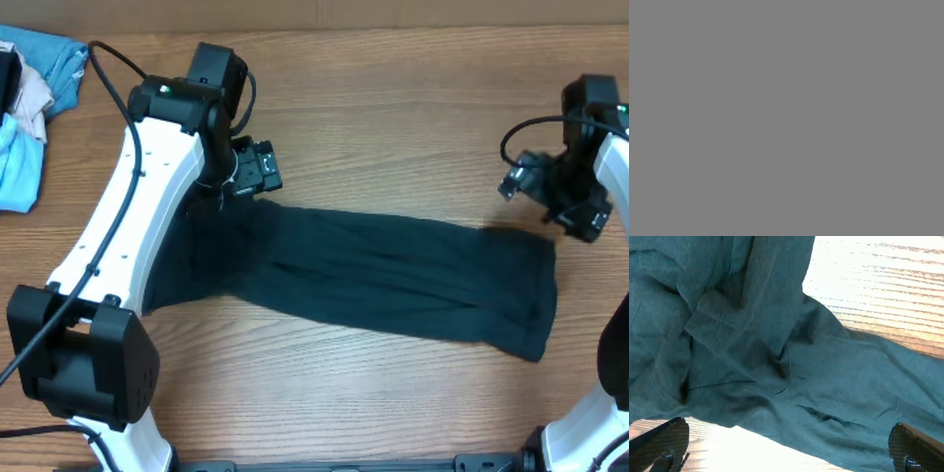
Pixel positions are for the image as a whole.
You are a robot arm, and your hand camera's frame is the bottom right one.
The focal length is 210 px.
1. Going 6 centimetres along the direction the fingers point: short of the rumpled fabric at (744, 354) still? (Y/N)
Y.
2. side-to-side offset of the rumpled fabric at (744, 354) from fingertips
4.4 centimetres left.
